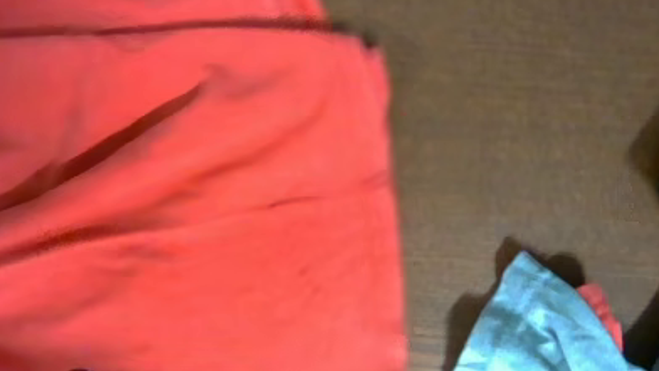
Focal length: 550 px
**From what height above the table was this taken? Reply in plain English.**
The camera is at 340 mm.

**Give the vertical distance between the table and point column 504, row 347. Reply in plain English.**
Its height is 25 mm.

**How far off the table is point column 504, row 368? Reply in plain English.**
Its height is 25 mm.

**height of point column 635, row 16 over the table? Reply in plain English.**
It's 0 mm up.

